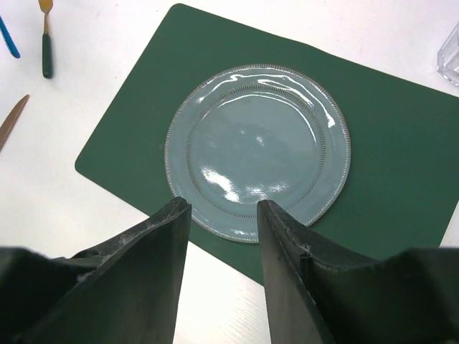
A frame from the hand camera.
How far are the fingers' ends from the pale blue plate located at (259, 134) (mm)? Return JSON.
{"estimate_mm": 216}
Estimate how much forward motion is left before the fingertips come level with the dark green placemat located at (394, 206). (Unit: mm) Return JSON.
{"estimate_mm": 88}
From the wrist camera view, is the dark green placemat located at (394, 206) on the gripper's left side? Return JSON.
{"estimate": false}
